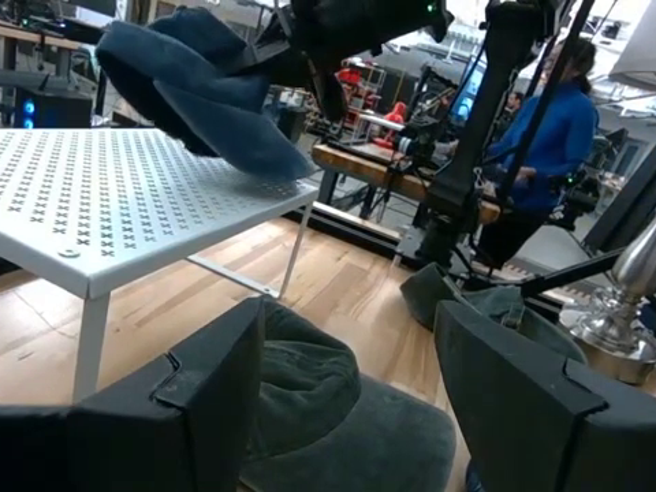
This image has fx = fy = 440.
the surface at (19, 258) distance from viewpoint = 20 centimetres
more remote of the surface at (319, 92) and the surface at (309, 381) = the surface at (319, 92)
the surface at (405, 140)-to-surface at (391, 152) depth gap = 53 centimetres
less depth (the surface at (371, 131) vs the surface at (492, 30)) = the surface at (492, 30)
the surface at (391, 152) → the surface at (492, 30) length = 173 centimetres
